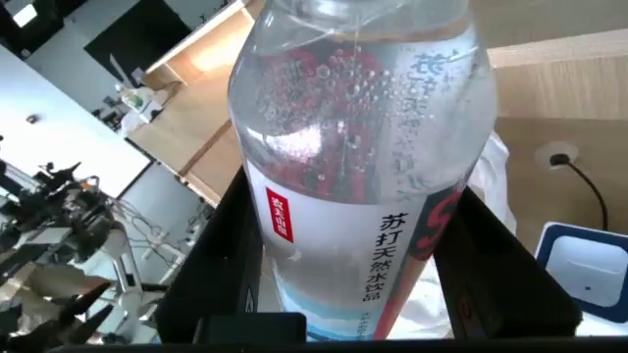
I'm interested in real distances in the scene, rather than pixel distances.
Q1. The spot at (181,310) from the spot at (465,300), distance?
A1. 7.0 cm

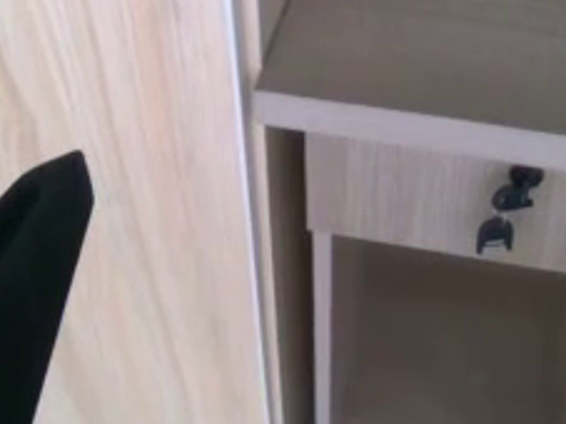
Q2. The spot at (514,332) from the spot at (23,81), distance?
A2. 76.0 cm

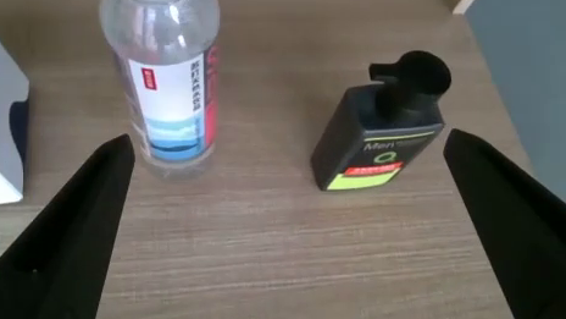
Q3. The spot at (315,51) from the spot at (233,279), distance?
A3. 23.4 cm

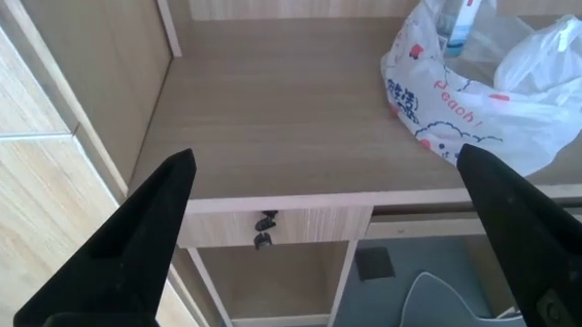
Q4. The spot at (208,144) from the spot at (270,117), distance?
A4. 10.4 cm

